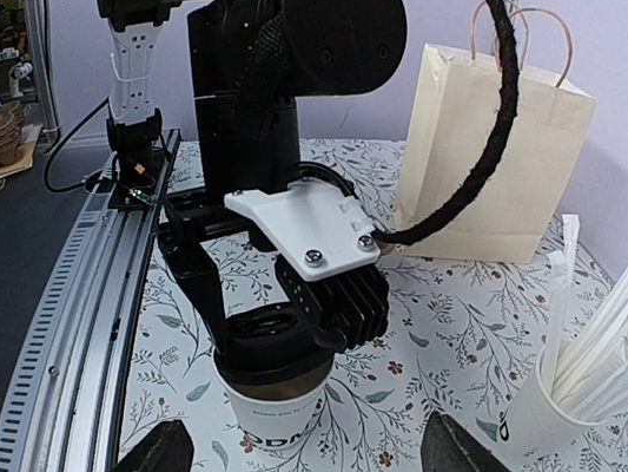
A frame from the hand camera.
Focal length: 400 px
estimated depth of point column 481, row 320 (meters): 0.463
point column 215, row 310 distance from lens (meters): 0.213
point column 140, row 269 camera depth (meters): 0.485
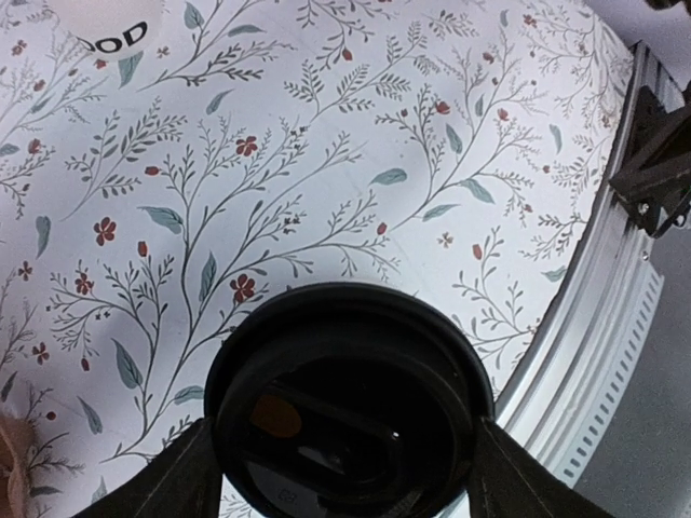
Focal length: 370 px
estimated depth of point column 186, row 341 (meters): 0.199
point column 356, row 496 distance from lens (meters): 0.082
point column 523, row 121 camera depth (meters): 0.267
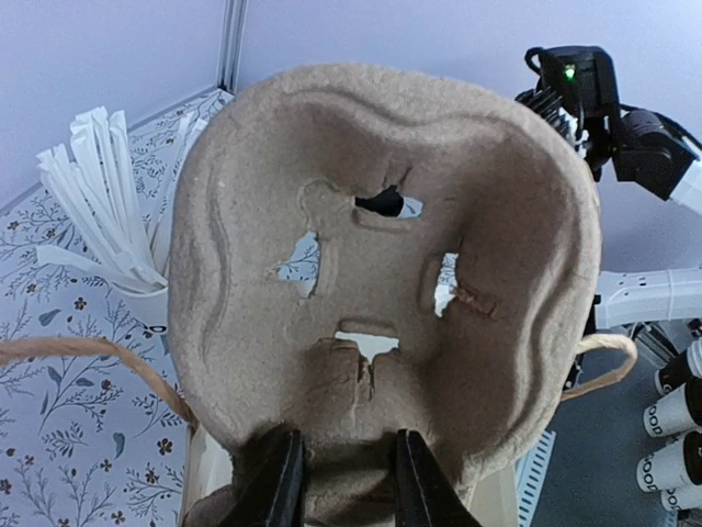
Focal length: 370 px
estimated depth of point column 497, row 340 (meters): 0.090
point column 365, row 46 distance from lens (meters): 0.573
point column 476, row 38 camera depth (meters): 0.477
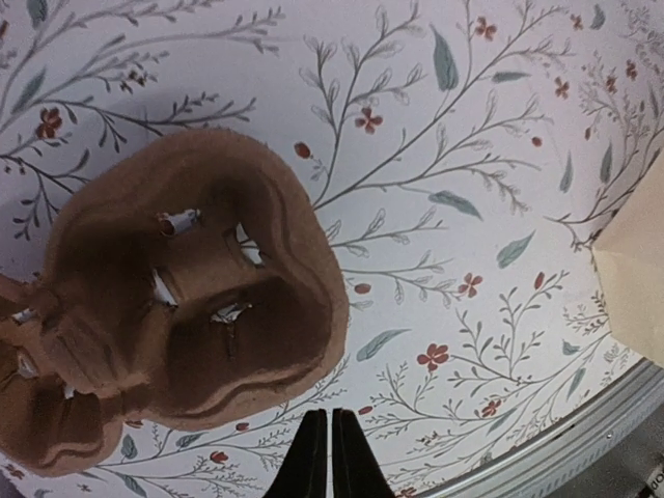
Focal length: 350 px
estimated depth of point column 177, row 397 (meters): 0.128
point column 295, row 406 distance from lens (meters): 0.182
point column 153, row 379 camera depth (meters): 0.129
